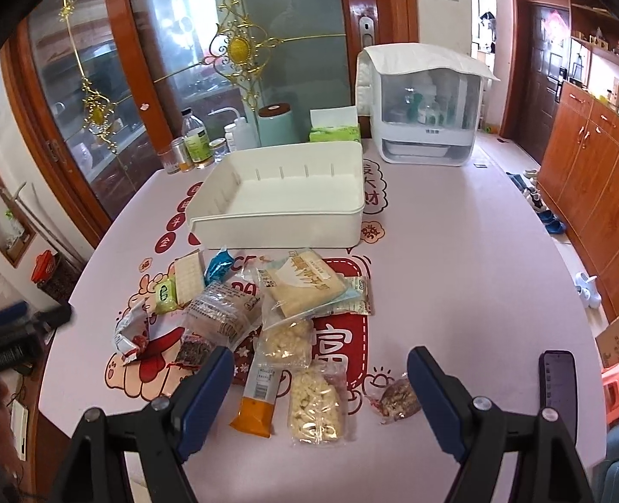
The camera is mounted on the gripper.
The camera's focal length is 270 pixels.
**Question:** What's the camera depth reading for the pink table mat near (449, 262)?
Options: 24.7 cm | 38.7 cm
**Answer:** 38.7 cm

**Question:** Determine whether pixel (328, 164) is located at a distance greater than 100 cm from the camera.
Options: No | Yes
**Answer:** No

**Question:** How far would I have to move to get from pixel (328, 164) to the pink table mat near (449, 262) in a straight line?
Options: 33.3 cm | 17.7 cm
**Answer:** 33.3 cm

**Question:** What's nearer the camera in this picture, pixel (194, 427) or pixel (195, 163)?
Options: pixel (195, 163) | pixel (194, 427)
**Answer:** pixel (194, 427)

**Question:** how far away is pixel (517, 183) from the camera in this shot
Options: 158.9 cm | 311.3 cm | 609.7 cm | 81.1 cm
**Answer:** 158.9 cm

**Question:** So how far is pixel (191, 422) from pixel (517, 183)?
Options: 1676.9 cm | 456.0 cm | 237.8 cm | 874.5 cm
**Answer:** 237.8 cm

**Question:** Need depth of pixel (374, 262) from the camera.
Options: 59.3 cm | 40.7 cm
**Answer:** 40.7 cm

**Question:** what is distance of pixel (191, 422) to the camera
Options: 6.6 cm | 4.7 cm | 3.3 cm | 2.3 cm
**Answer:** 6.6 cm

